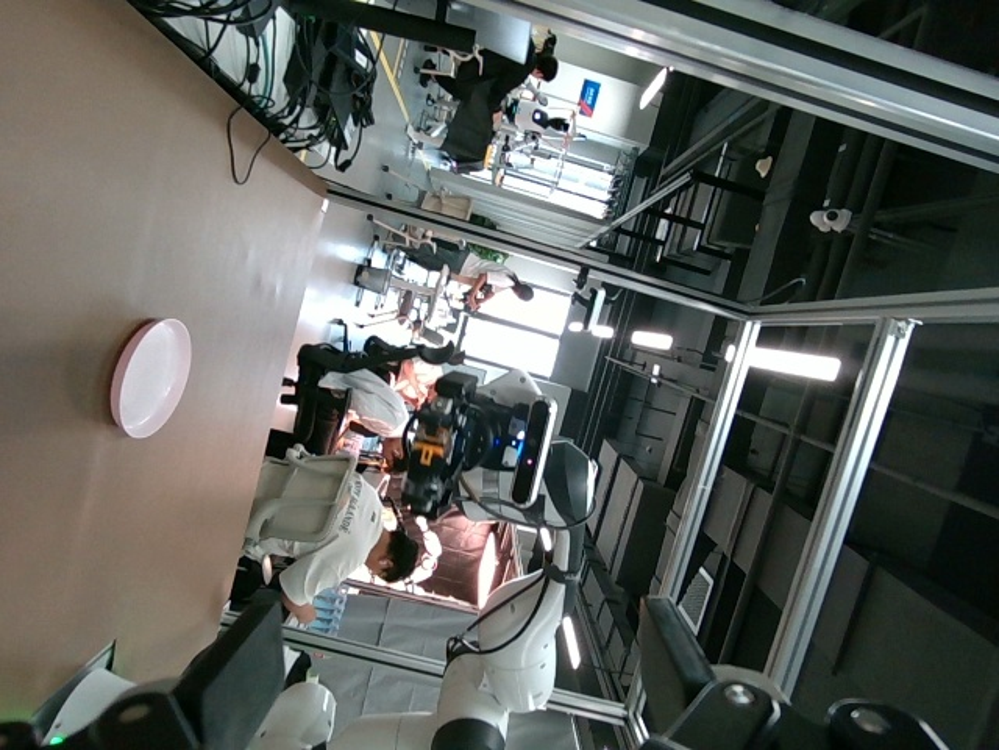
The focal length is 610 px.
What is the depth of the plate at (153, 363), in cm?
89.7
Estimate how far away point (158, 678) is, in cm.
127.7
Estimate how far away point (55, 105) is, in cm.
59.5
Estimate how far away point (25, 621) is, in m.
0.767
